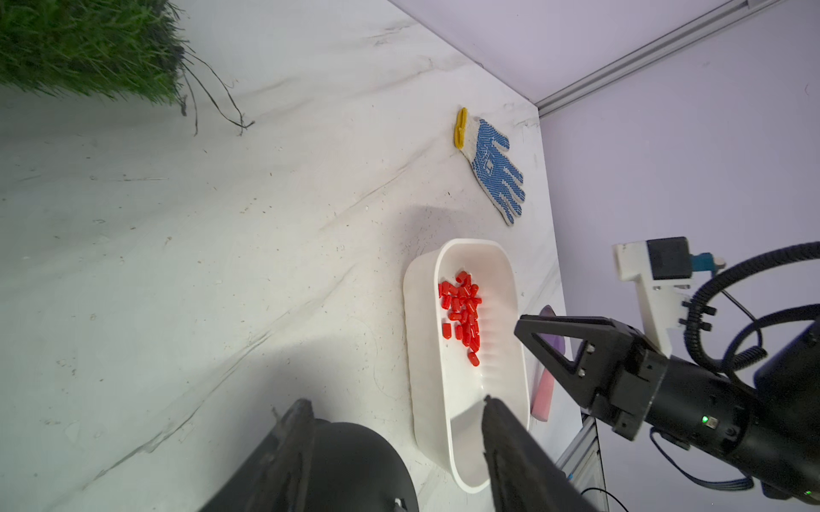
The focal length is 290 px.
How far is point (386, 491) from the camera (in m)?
0.176
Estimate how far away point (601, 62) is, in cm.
61.7
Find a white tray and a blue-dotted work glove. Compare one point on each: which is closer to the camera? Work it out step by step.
White tray: pixel (434, 367), depth ≈ 28.9 cm
Blue-dotted work glove: pixel (482, 143), depth ≈ 49.9 cm
Compare the depths: 28.9 < 49.9
Closer to the camera: white tray
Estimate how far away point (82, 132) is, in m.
0.185
